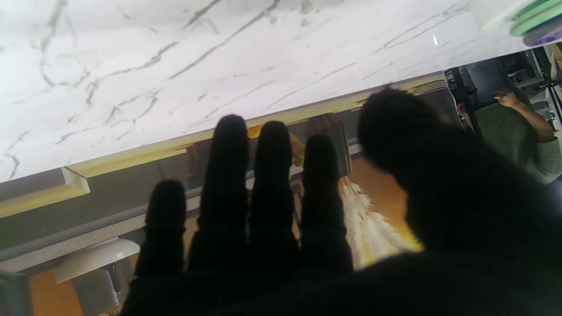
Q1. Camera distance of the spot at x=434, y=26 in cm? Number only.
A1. 22.5

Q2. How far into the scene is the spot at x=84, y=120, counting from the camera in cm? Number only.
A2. 20.7

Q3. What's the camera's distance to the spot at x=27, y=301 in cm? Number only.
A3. 42.6

